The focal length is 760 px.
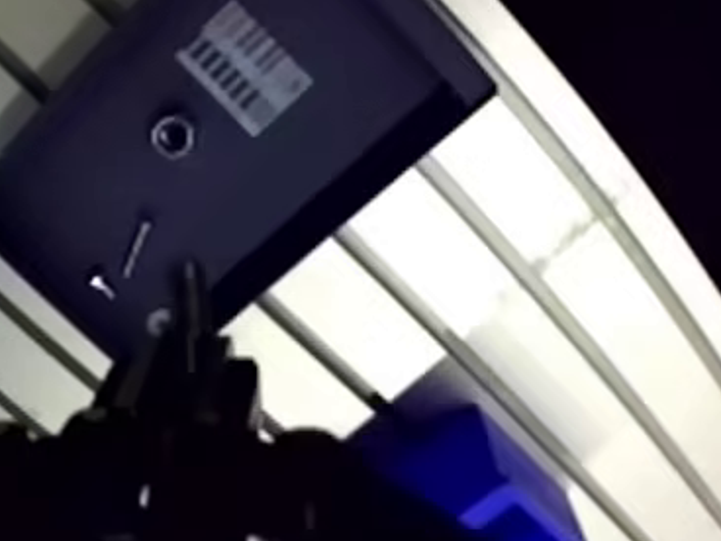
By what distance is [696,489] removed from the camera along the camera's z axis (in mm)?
427

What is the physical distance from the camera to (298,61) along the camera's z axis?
31.0 centimetres

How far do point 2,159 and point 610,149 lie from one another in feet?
0.89

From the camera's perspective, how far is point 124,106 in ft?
1.02

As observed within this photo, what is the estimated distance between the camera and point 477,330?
0.37 meters

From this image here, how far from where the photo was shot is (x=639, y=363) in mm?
381

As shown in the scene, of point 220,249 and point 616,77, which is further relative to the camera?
point 616,77

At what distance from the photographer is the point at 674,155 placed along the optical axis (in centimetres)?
116.0

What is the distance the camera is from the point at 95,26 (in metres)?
0.30

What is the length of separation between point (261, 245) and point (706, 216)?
3.548ft

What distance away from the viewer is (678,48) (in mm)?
1085

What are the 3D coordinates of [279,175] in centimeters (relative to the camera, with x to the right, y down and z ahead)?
(-3.6, -4.2, 32.8)

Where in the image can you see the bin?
(467,473)

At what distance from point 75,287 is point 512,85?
22.5 cm

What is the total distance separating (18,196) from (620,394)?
32.8 centimetres

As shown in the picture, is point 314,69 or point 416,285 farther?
point 416,285

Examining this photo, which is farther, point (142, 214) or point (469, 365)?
point (469, 365)

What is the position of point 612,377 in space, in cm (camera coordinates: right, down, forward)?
(13.7, 5.7, 39.0)
